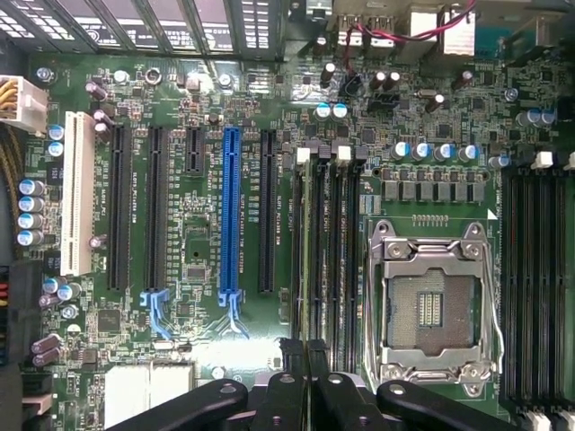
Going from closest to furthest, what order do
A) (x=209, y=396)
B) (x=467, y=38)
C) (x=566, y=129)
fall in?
(x=209, y=396) → (x=467, y=38) → (x=566, y=129)

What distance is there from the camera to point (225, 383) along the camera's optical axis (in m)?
0.097

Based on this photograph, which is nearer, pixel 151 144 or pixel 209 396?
pixel 209 396

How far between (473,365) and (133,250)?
0.205 m

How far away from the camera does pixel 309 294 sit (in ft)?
0.658

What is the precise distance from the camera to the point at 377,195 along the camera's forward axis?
0.207 metres

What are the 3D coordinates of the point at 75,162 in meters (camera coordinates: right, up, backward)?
(-0.111, 0.030, -0.185)

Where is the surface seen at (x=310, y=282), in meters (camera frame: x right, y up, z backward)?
(0.013, -0.036, -0.202)

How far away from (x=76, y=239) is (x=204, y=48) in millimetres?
123

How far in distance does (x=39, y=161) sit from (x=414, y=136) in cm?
21.5

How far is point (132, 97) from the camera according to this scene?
20.0 cm

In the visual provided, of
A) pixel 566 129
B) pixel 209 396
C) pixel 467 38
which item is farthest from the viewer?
pixel 566 129

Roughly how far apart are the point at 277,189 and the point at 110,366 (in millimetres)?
137

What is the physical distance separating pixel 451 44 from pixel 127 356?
24.2 cm

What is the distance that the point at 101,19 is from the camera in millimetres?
167

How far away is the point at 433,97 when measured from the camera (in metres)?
0.207

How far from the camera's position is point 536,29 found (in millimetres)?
190

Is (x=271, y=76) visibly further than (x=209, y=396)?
Yes

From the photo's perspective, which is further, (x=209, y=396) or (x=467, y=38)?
(x=467, y=38)

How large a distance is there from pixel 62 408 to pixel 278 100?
212mm

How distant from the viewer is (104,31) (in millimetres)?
181

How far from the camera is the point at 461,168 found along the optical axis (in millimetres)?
210

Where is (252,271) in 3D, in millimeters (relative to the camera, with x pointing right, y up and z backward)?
(-20, -30, -202)
